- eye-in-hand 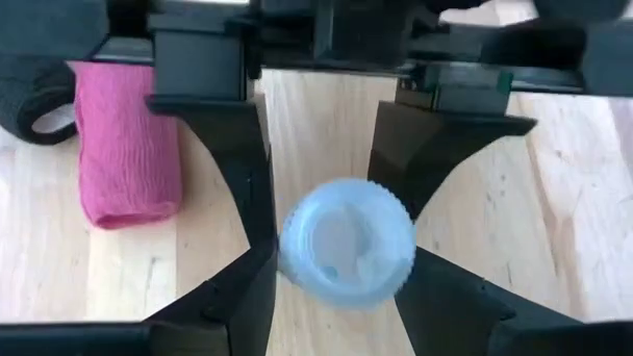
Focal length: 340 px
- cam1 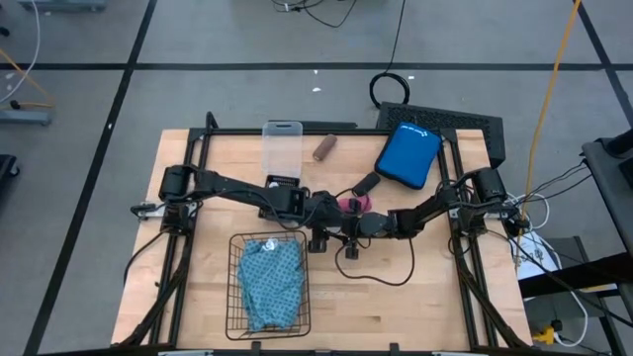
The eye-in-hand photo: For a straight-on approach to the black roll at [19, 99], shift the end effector 143 mm left and 42 mm up.
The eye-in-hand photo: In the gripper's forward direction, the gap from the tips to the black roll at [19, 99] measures 65 mm.
